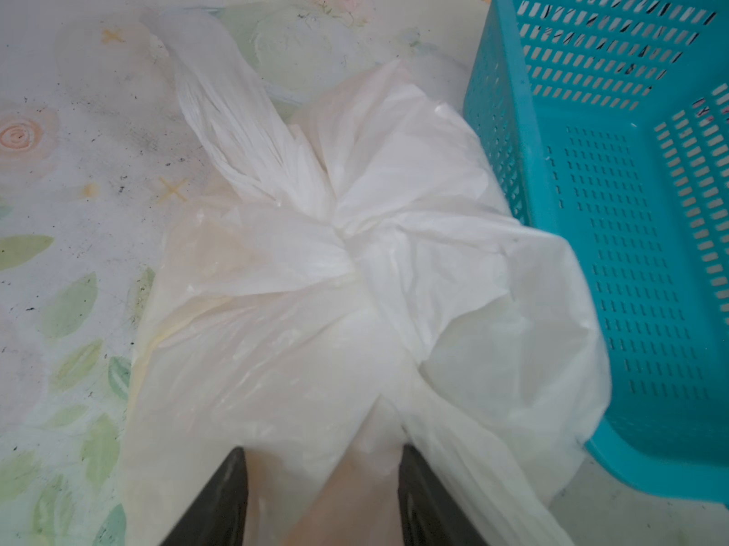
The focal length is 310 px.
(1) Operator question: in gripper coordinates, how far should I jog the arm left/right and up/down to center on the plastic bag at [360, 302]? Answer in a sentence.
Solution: The sideways and vertical offset from the gripper's axis to the plastic bag at [360, 302] is 14 mm right and 36 mm up.
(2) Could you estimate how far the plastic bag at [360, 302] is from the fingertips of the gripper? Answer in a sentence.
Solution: Measured from the fingertips, the plastic bag is 49 mm away.
